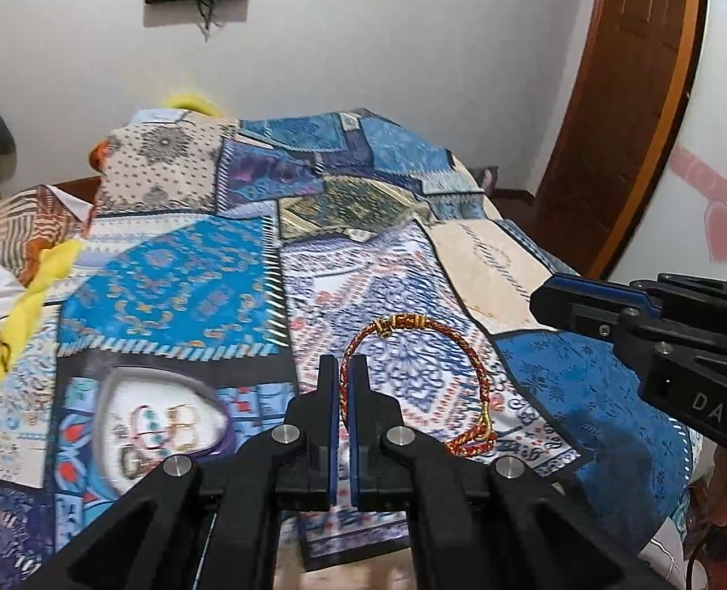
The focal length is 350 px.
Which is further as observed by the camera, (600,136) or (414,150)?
(600,136)

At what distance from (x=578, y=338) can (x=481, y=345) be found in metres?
0.126

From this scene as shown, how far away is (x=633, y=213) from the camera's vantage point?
95.3 cm

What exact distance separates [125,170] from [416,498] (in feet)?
2.096

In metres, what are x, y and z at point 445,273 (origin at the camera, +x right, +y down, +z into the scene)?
(0.082, -0.021, 0.341)

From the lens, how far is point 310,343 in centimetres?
29.3

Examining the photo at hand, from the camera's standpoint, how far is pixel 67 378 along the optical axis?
204 mm

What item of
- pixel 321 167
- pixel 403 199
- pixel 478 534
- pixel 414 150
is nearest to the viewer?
pixel 478 534

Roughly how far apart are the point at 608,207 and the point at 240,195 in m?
1.836

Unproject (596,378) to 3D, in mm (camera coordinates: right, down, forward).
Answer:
(206, 75, 252)

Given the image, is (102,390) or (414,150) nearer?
(102,390)

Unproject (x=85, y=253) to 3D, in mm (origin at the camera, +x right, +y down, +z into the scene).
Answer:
(-424, -58, 408)

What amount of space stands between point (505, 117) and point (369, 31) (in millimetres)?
949

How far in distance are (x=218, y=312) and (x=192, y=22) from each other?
1.296 m

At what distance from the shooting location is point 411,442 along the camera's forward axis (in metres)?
0.080

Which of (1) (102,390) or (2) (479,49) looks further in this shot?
(2) (479,49)

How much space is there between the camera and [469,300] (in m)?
0.320

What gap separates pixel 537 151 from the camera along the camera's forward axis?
1944 mm

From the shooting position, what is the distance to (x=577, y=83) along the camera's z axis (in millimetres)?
1524

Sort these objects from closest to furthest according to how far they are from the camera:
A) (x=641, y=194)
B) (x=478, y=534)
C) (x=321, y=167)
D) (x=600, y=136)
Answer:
(x=478, y=534) < (x=321, y=167) < (x=641, y=194) < (x=600, y=136)

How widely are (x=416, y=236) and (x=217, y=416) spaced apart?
0.263 meters

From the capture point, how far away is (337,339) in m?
0.283

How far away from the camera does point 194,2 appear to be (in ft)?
2.738
